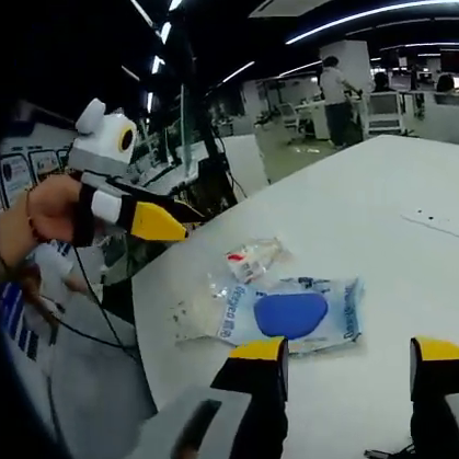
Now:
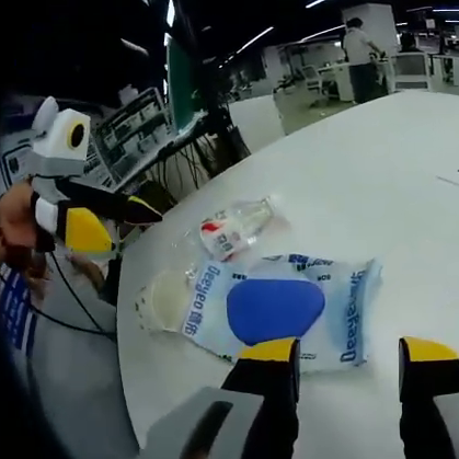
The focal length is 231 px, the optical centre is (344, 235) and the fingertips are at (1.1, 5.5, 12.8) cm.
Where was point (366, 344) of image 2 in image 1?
[360, 325]
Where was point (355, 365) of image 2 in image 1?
[353, 340]
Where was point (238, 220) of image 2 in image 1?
[256, 253]
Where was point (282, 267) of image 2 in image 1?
[293, 286]
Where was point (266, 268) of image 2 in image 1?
[282, 287]
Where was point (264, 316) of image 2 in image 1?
[286, 318]
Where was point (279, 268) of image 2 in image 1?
[292, 287]
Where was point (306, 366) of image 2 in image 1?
[318, 346]
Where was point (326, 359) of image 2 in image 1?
[333, 339]
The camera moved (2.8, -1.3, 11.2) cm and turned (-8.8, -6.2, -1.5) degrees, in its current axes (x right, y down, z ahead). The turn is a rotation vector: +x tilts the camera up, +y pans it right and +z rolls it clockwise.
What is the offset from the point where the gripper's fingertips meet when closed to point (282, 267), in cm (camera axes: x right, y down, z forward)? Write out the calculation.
Match in image 1: (293, 286)
Lens distortion: small
With the camera's turn undone = (293, 286) rotated by (8.8, 6.2, 1.5) degrees = (319, 248)
Parallax in x = 319 - 282 = 37 px
Pixels from centre = 319 - 344 = -25 px
Depth = (focal length * move right - pixels from centre * move ahead) / parallax = (231 * 2.8 - (-25) * 11.2) / 37 = (646.8 - (-280)) / 37 = 926.8 / 37 = 25.0 cm
Right of the camera ≈ -7.0 cm
Down from the camera ≈ 3.6 cm
From the fingertips = (right, down, depth) - fingertips = (-7.0, 3.6, 25.0) - (1.1, 5.5, 12.8) = (-8.1, -1.9, 12.2) cm
Between the fingers? no
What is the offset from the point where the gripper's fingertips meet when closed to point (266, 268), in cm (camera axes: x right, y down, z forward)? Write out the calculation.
Match in image 1: (282, 287)
Lens distortion: small
With the camera's turn undone = (282, 287) rotated by (8.8, 6.2, 1.5) degrees = (308, 249)
Parallax in x = 308 - 266 = 42 px
Pixels from centre = 308 - 344 = -36 px
Depth = (focal length * move right - pixels from centre * move ahead) / parallax = (231 * 2.8 - (-36) * 11.2) / 42 = (646.8 - (-403.2)) / 42 = 1050 / 42 = 25.0 cm
Right of the camera ≈ -8.8 cm
Down from the camera ≈ 3.8 cm
From the fingertips = (right, down, depth) - fingertips = (-8.8, 3.8, 25.0) - (1.1, 5.5, 12.8) = (-9.9, -1.7, 12.2) cm
Between the fingers? no
